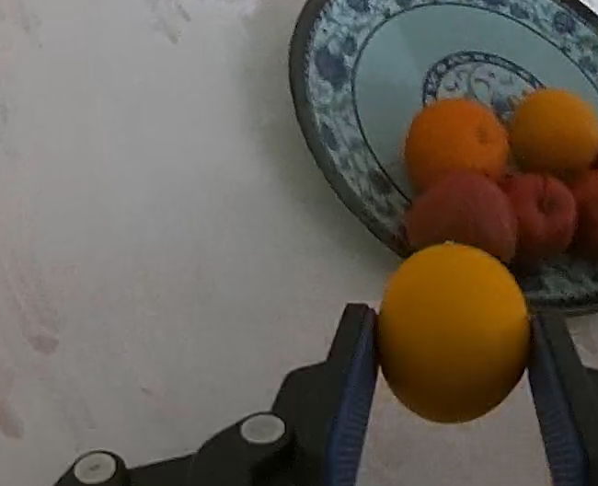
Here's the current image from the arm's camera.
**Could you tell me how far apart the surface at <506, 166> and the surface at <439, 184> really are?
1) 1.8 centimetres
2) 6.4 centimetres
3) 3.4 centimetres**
3

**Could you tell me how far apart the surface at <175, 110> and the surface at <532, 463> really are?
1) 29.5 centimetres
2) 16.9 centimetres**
2

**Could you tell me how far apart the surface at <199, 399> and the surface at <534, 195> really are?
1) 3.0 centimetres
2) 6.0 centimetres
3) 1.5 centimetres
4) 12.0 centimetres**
4

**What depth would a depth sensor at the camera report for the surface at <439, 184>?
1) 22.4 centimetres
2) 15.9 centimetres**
2

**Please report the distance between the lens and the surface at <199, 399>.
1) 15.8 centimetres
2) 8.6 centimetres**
1

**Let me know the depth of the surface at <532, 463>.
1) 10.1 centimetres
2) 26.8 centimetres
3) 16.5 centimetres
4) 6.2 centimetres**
3

